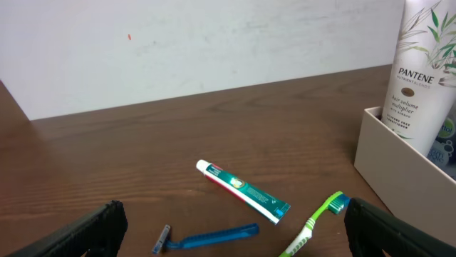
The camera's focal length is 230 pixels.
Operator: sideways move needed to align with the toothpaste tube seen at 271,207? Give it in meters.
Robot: right: 0.051
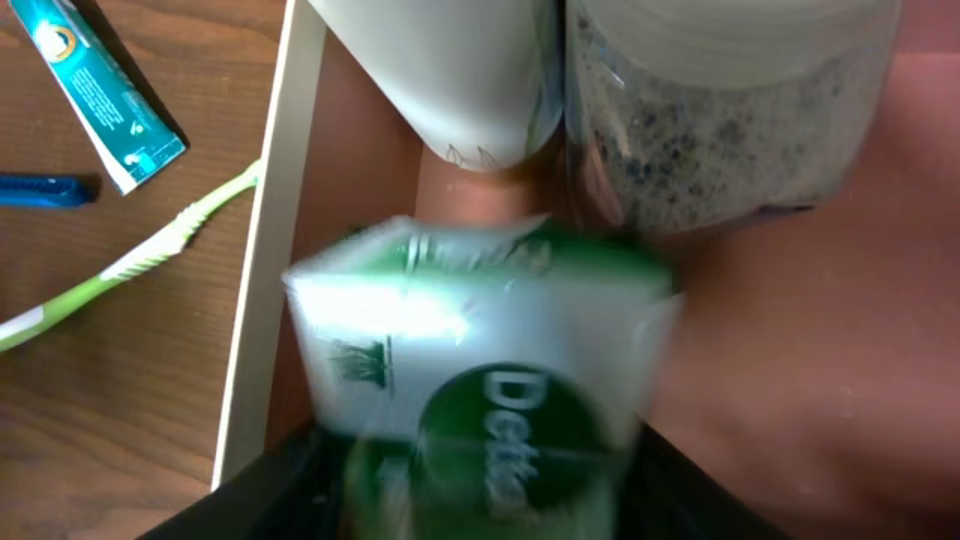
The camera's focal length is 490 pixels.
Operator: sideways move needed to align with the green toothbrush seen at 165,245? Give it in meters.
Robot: left: 0.127
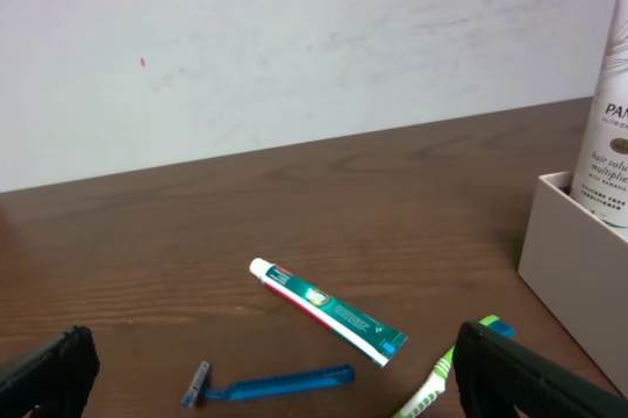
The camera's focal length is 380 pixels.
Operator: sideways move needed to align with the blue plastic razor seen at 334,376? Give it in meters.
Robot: right: 0.047
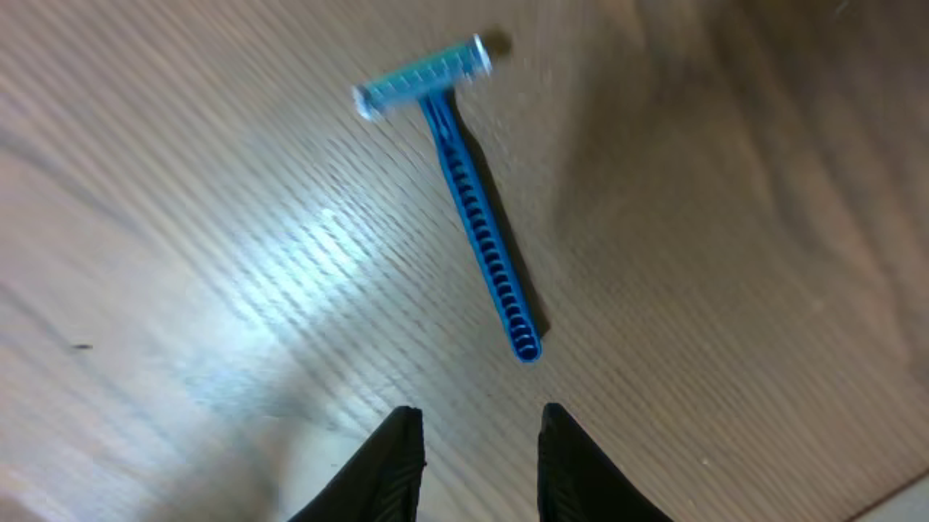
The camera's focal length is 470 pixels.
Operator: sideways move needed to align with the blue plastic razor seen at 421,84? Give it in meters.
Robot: left: 0.014
